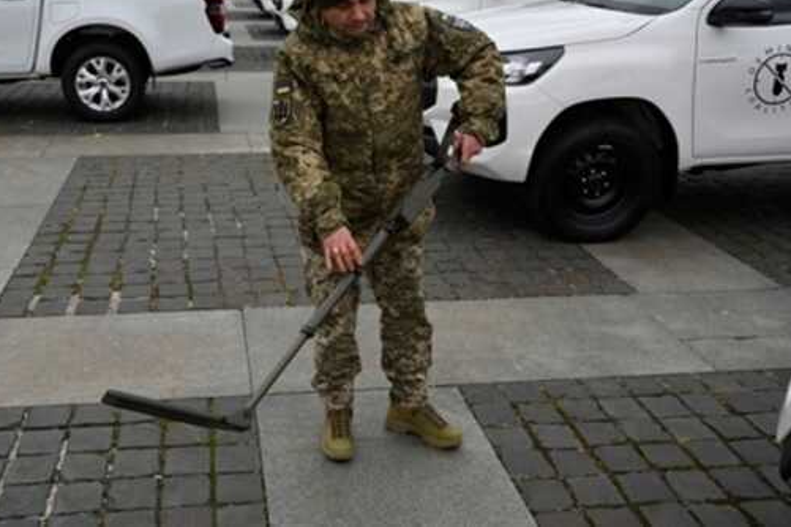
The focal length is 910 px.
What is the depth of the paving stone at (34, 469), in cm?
308.4
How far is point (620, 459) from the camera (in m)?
3.188
